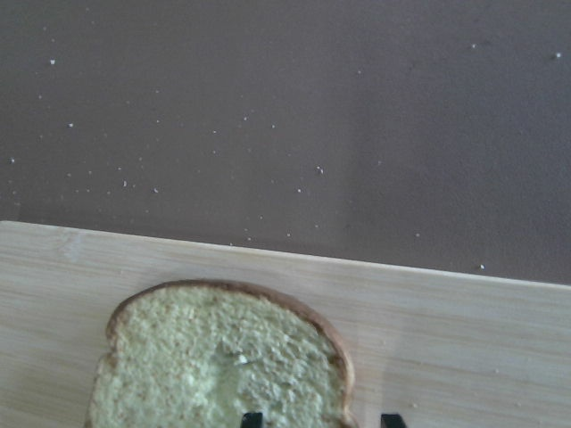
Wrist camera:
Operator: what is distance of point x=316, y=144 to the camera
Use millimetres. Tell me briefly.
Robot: The camera sees point x=316, y=144 at a depth of 199 millimetres.
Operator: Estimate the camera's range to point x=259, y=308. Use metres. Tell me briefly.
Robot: From where the picture was taken, point x=259, y=308 is about 0.162 metres away.
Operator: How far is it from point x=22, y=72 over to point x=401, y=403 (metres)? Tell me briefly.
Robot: Measured point to point, point x=22, y=72 and point x=401, y=403 are 0.276 metres apart.
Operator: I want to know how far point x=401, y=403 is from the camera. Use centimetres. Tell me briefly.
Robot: From where the picture was taken, point x=401, y=403 is about 16.4 centimetres away.
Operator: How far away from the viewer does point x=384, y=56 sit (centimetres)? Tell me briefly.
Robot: Point x=384, y=56 has a depth from the camera of 19.6 centimetres.
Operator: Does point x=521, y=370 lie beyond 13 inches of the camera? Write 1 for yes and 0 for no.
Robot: 0
